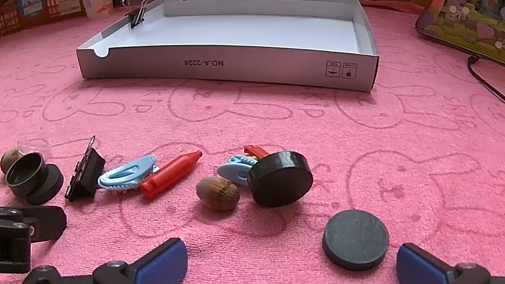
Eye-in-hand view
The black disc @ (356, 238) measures 3.4cm across.
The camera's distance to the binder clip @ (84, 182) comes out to 17.4cm.
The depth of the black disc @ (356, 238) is 16.1cm.
